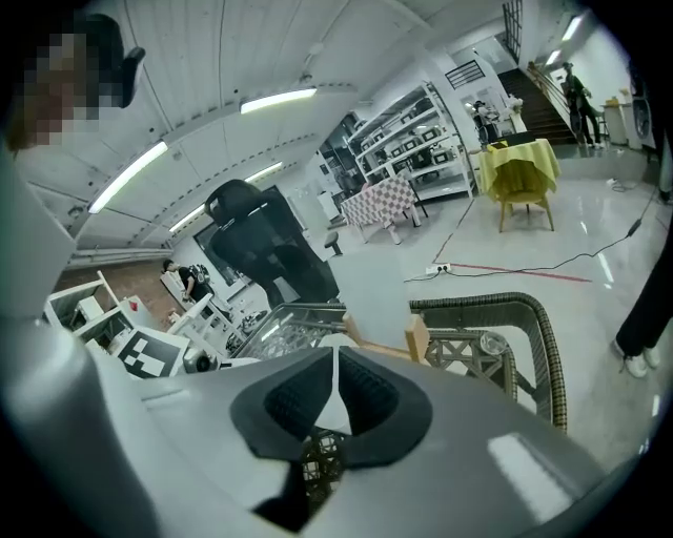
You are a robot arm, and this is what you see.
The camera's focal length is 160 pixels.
The camera is separated from the surface at [245, 327] by 189 cm.
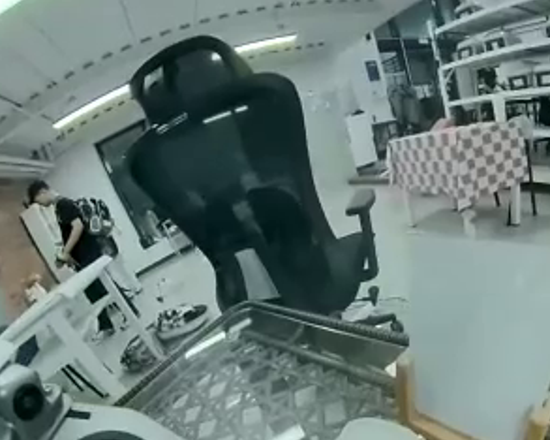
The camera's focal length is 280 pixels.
The camera is separated from the surface at [539, 110] by 283 cm.
